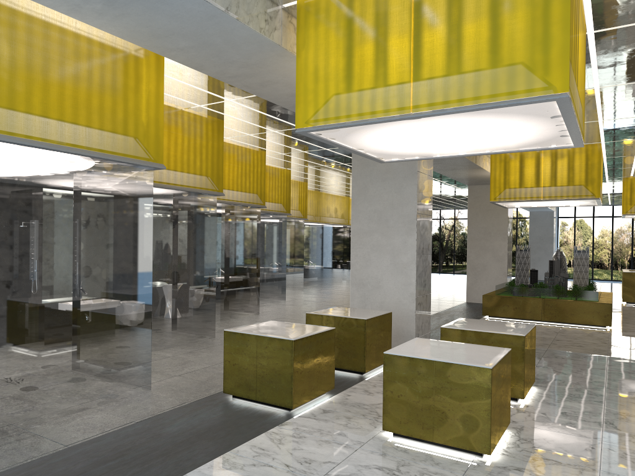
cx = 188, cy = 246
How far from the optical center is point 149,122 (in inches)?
351

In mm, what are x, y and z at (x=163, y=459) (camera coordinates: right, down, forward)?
(-313, 2546, 6307)

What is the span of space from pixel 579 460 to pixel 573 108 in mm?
4216

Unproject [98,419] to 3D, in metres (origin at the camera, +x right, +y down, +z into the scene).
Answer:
(-1.32, 2.51, 7.68)

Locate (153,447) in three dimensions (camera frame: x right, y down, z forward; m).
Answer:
(-0.46, 2.54, 6.66)

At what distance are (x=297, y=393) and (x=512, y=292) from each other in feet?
47.7

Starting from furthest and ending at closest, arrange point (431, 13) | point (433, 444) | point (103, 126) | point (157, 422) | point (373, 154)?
1. point (373, 154)
2. point (103, 126)
3. point (157, 422)
4. point (433, 444)
5. point (431, 13)

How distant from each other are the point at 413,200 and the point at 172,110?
6.16 metres

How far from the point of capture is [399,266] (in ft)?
42.2

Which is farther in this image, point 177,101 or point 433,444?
point 177,101

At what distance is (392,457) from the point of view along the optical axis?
6456mm

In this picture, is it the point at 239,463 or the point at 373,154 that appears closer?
the point at 239,463

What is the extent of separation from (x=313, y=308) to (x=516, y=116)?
15286mm

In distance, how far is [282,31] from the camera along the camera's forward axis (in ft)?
24.5

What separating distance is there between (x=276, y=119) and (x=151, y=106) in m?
6.10

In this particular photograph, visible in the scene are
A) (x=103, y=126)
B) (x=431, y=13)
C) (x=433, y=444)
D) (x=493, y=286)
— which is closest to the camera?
(x=431, y=13)

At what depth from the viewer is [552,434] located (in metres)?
7.35

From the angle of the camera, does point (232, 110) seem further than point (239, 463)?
Yes

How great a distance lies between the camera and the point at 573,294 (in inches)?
695

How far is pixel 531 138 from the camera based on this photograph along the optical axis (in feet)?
24.8

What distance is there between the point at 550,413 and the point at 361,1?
22.5 feet

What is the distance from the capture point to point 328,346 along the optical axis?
8.92 meters

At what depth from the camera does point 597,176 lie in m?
16.7
